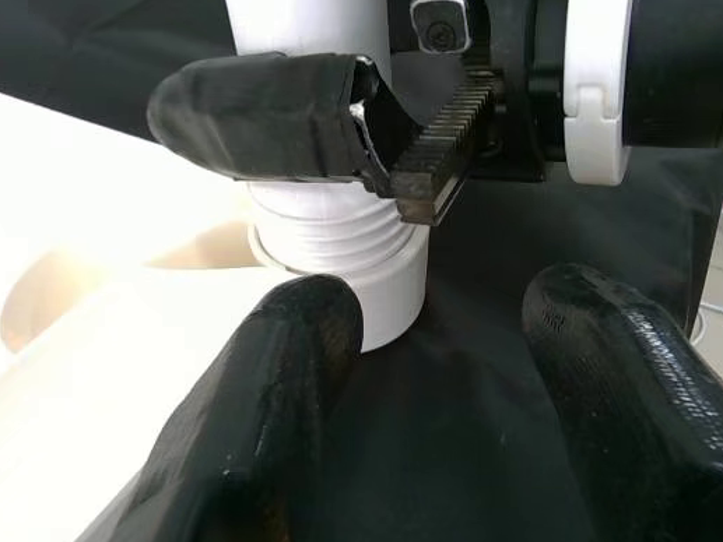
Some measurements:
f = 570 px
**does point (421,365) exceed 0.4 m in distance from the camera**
no

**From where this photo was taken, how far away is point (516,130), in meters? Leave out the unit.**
0.117

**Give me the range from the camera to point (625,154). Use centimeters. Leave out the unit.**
11.8

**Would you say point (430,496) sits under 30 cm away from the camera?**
yes

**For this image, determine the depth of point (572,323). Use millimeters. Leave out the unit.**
79

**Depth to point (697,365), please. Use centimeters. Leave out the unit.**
6.3

